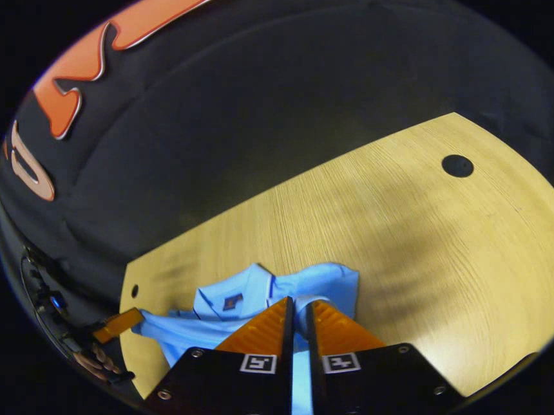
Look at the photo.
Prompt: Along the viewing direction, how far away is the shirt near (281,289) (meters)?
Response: I'd estimate 0.253 m.

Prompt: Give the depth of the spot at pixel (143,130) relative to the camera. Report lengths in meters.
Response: Maybe 0.230 m.

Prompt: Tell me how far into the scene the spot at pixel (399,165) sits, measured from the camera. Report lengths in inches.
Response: That's 11.0 in.

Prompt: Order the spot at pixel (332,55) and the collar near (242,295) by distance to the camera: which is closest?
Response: The nearer one is the spot at pixel (332,55).

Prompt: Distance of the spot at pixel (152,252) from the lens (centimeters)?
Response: Approximately 50.2 cm.

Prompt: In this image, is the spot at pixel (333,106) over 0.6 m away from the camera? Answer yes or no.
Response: no

